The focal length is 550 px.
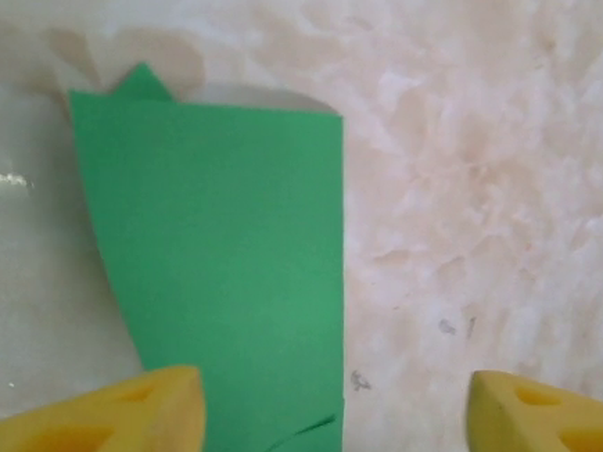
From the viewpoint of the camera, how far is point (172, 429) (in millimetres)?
80

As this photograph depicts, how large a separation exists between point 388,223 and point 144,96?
3.97 inches

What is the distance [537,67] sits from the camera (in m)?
0.257

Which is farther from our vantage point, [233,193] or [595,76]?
[595,76]

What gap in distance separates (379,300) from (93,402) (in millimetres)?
135

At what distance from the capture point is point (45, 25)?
119mm

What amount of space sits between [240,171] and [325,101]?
42mm

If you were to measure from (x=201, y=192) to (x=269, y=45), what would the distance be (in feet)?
0.161

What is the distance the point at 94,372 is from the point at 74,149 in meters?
0.054

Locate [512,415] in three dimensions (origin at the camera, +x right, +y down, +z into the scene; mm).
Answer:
(28, 25, 73)

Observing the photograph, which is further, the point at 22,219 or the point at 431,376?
the point at 431,376

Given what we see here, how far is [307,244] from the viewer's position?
6.64 inches

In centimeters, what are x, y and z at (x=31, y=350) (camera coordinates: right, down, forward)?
(-6.1, 2.8, 12.7)

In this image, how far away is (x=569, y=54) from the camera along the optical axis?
0.278 m

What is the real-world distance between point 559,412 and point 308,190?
0.105m

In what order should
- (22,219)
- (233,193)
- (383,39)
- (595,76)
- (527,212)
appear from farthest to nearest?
(595,76), (527,212), (383,39), (233,193), (22,219)

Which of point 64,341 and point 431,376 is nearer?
point 64,341

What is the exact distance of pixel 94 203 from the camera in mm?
127

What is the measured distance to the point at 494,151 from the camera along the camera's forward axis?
0.241m

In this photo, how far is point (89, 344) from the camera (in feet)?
0.443

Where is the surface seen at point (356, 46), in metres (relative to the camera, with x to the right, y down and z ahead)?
(0.019, -0.060, 0.180)

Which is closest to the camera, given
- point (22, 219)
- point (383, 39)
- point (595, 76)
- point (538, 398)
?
point (538, 398)

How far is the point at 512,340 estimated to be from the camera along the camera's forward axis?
0.270 m
